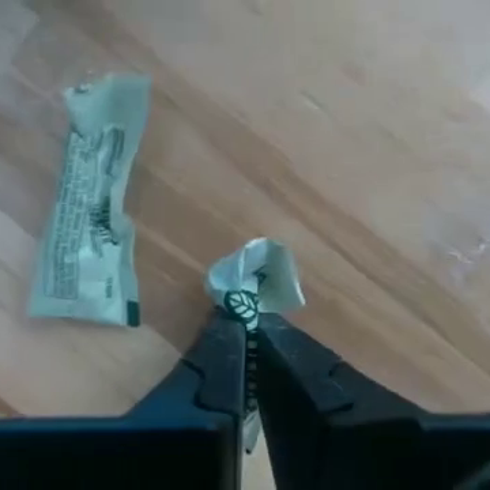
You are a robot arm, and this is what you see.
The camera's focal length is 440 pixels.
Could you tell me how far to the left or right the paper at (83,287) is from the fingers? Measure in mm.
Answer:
41 mm to the left
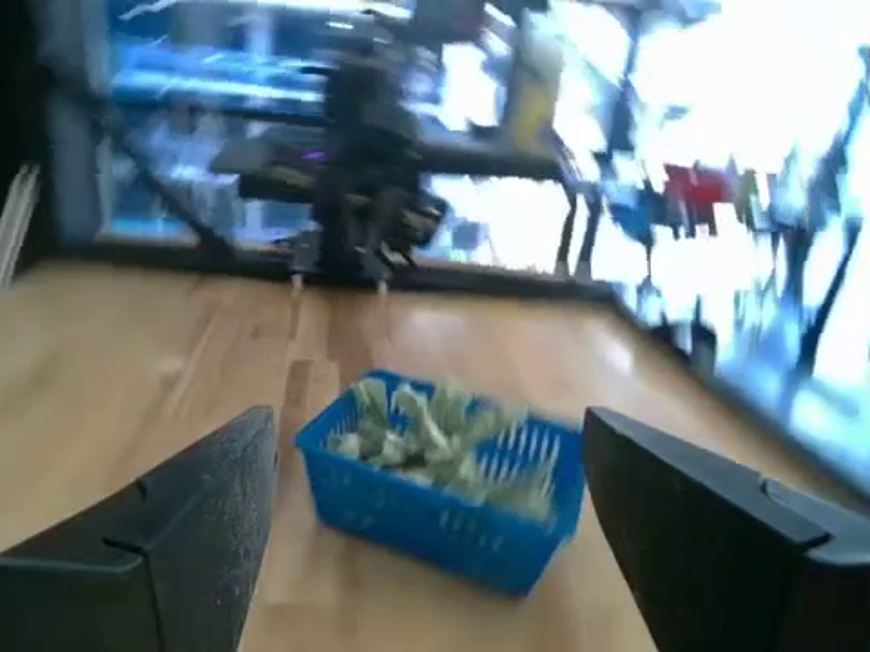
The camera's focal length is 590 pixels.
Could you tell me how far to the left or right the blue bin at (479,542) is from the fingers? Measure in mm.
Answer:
39 mm to the right
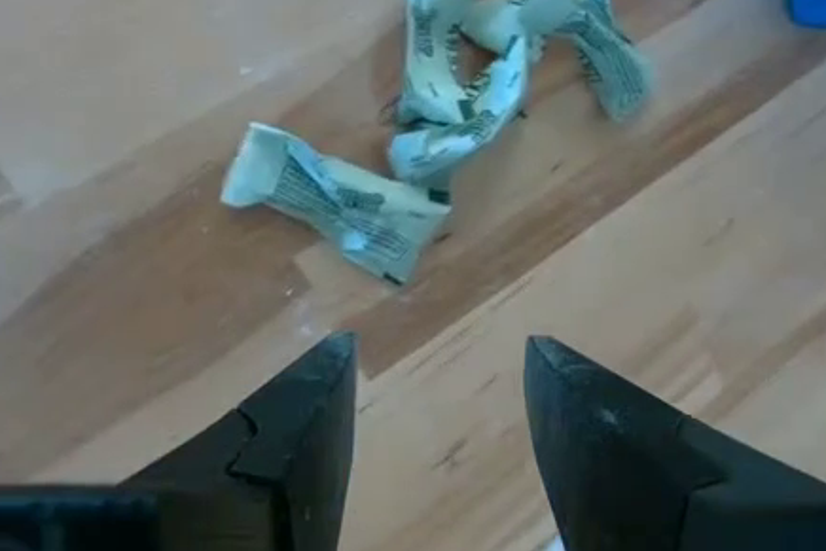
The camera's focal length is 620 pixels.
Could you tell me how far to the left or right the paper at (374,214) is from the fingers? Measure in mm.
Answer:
15 mm to the left
